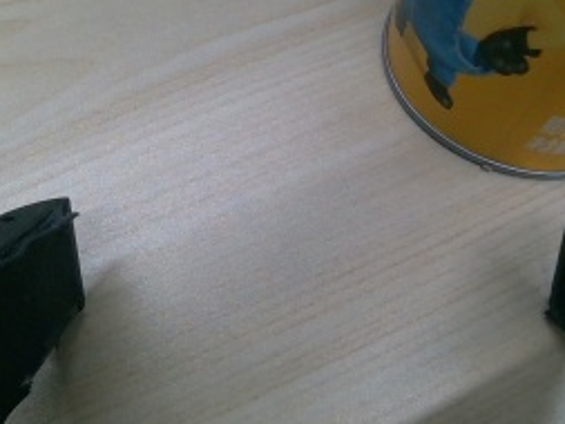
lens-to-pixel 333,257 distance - 10.7 centimetres
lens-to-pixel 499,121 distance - 10.4 centimetres
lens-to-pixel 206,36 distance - 13.2 centimetres
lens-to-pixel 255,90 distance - 12.5 centimetres
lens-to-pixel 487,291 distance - 10.5 centimetres
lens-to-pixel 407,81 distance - 11.8 centimetres
